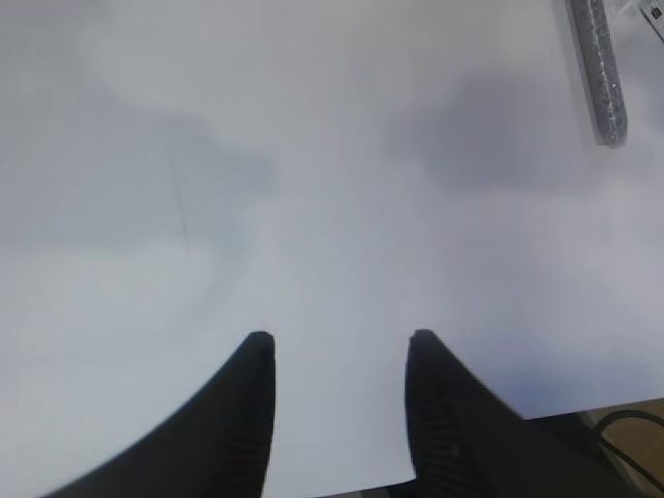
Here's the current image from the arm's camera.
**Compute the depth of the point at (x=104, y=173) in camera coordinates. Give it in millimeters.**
Estimated at 262 millimeters.

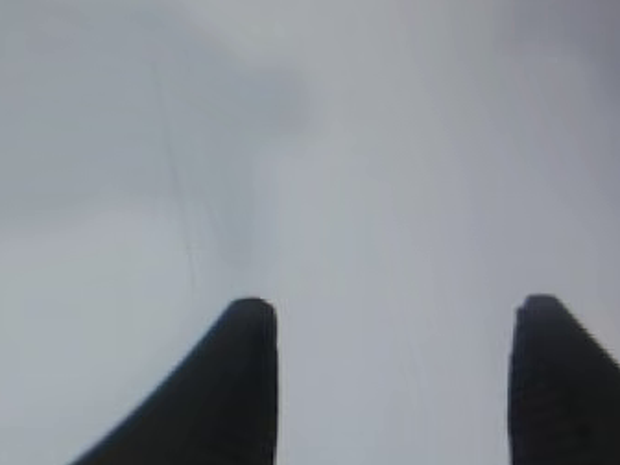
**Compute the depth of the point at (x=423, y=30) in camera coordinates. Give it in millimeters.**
Estimated at 280 millimeters.

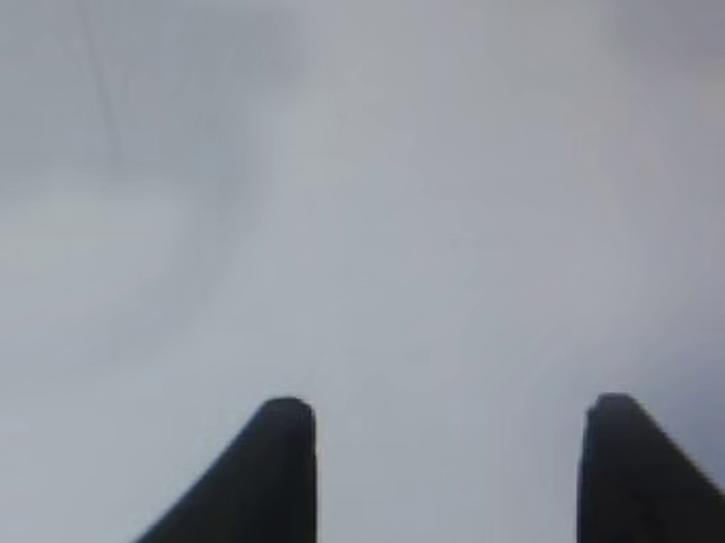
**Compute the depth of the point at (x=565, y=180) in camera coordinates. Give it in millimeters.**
Estimated at 271 millimeters.

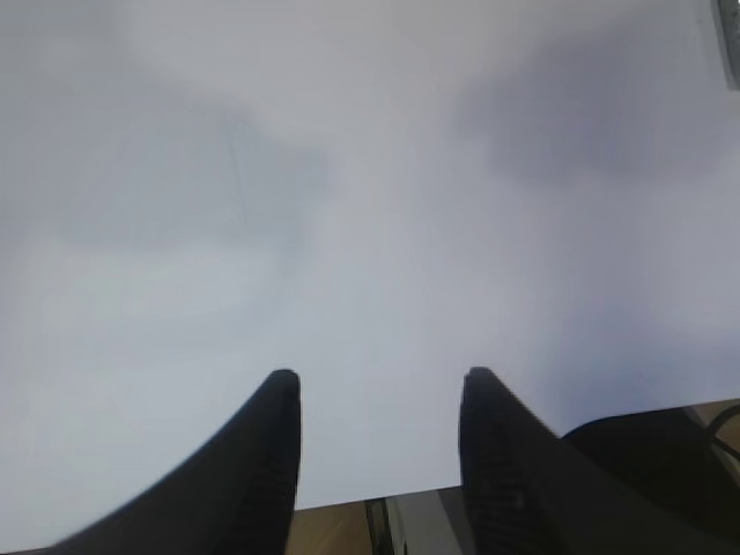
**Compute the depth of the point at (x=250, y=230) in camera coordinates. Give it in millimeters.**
Estimated at 266 millimeters.

